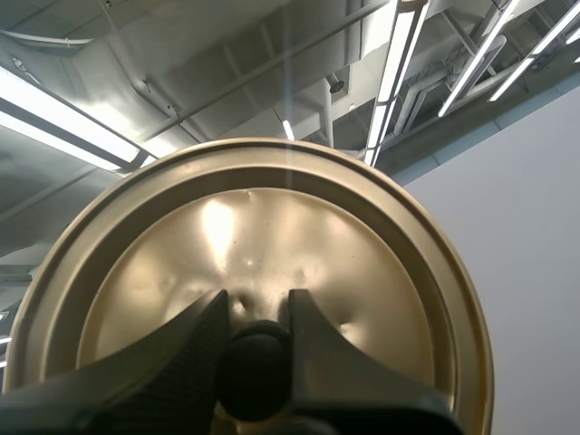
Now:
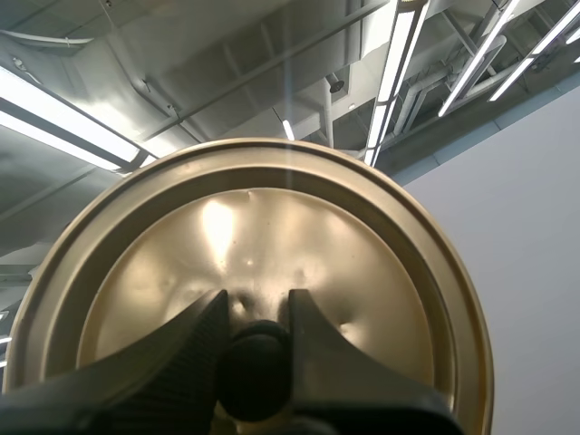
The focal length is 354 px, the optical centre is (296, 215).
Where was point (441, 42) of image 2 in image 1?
[441, 42]
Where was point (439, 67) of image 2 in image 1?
[439, 67]
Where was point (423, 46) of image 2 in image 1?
[423, 46]
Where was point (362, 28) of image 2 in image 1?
[362, 28]
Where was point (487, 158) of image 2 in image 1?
[487, 158]
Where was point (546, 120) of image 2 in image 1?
[547, 120]
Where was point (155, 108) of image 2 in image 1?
[155, 108]
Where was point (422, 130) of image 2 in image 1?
[422, 130]
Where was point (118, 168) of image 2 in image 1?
[118, 168]
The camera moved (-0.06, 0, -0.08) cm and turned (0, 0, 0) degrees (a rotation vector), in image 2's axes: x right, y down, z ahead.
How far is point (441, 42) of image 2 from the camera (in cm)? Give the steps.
Match in image 1: (441, 42)
Lens distortion: small
With the camera's turn undone = (441, 42) rotated by (0, 0, 0) degrees = (441, 42)
Disparity in x = 441 − 441 = 0 px, too small to triangulate
Depth ≈ 246.0 cm
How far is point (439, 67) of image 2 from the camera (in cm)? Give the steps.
Match in image 1: (439, 67)
Lens distortion: small
With the camera's turn undone = (439, 67) rotated by (0, 0, 0) degrees = (439, 67)
Disparity in x = 439 − 439 = 0 px, too small to triangulate
Depth ≈ 281.4 cm
